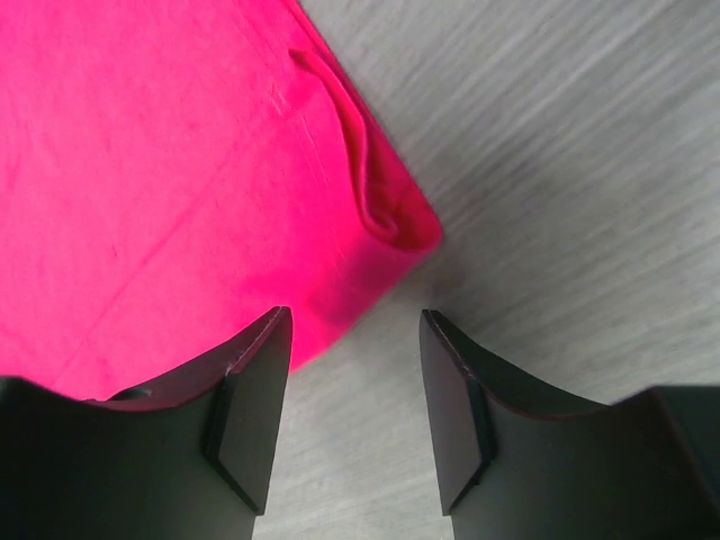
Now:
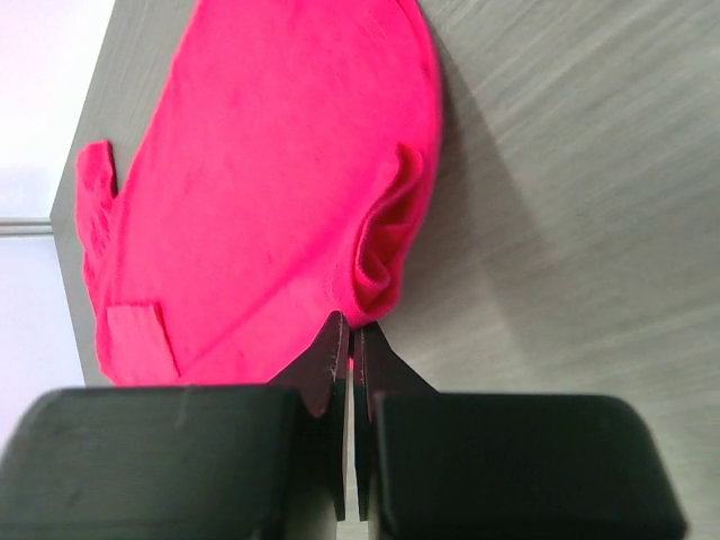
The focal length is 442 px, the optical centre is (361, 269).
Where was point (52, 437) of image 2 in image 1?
on the gripper
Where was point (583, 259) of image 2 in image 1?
[673, 344]
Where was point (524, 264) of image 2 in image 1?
[572, 352]
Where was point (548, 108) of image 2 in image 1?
[586, 113]
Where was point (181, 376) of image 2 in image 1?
hidden
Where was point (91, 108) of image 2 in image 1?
out of view
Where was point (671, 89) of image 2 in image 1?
out of view
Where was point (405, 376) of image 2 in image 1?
on the gripper
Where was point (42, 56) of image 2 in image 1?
out of view
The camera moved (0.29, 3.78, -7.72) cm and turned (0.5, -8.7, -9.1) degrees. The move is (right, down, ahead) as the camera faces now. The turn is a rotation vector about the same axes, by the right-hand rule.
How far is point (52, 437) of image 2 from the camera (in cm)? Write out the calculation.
In image 1: it moves with the camera, so can't triangulate
Depth: about 3.2 cm
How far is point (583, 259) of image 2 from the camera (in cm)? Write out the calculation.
In image 1: (673, 344)
Lens distortion: small
Corrected for the turn = (673, 344) rotated by (-0.5, 8.7, 9.1) degrees = (768, 419)
Shift in x = 768 - 583 = 185 px
Pixels from centre = 768 - 361 = 407 px
Depth = (focal length * move right - pixels from centre * move ahead) / shift = (442 * 0.29 - 407 * (-7.72)) / 185 = (128.18 - (-3142.04)) / 185 = 3270.22 / 185 = 17.7 cm
